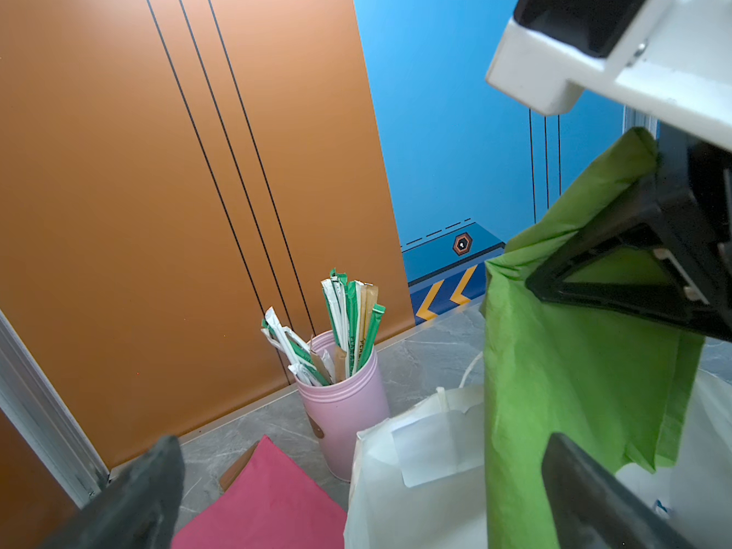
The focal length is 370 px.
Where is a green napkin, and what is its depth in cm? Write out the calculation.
Position in the image: (591, 373)
Edges: (484, 354), (699, 352)
Size in the image = √((699 - 484)² + (354 - 352)²) = 215 px
Actual size ≈ 9.9 cm
Distance from the camera = focal length × actual size / size in the image = 370 × 9.9 / 215 = 17.0 cm
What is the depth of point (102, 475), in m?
0.612
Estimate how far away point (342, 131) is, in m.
0.604
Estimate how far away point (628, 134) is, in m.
0.136
